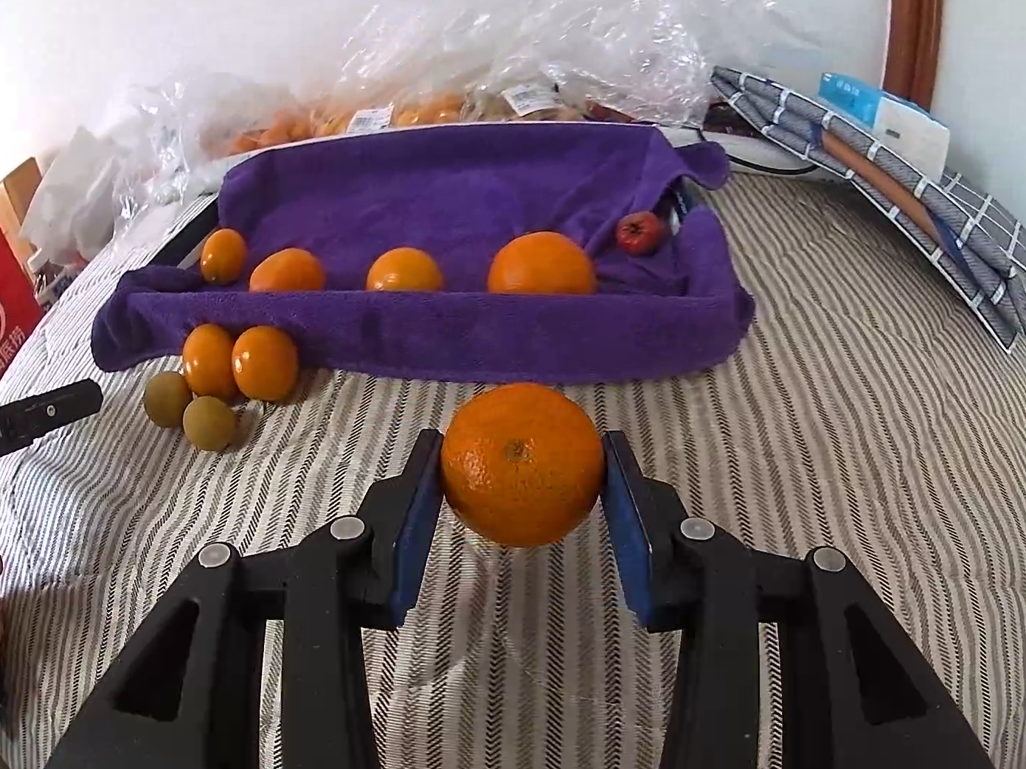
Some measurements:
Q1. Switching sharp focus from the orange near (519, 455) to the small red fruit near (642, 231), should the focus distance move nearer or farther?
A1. Farther

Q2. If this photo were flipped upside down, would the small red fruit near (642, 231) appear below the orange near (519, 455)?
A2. Yes

